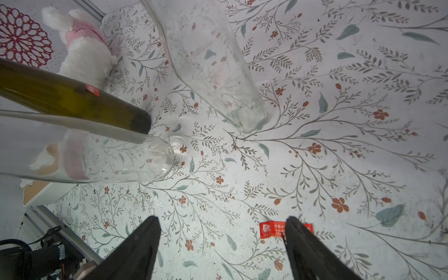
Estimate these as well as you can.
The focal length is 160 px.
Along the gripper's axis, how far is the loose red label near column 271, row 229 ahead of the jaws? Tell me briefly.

0.095m or so.

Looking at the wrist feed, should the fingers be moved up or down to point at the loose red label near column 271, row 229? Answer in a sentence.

Go down to aim at the loose red label near column 271, row 229.

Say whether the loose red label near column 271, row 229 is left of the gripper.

No.

